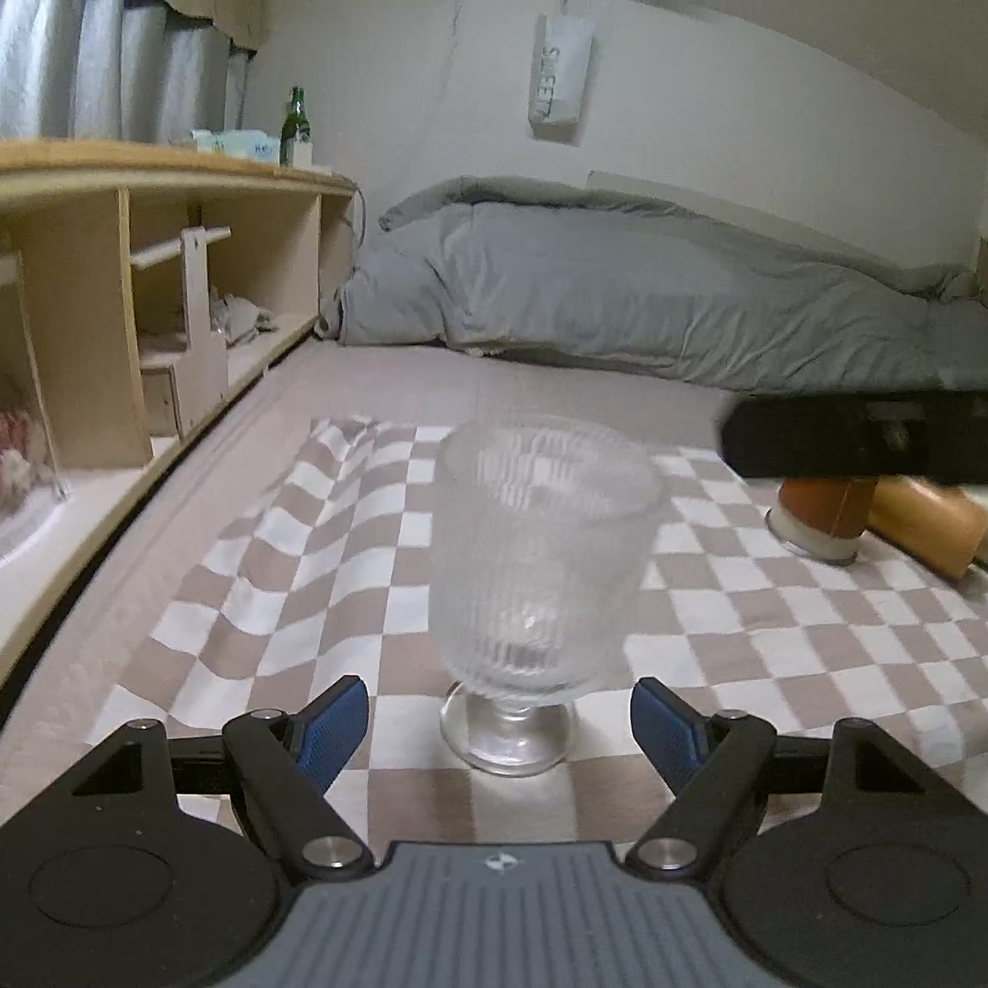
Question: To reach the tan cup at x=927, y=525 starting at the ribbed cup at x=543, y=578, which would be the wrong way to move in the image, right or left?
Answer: Left

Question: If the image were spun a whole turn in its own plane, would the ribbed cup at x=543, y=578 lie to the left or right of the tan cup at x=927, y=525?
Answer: Left

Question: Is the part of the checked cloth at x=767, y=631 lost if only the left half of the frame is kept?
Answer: Yes

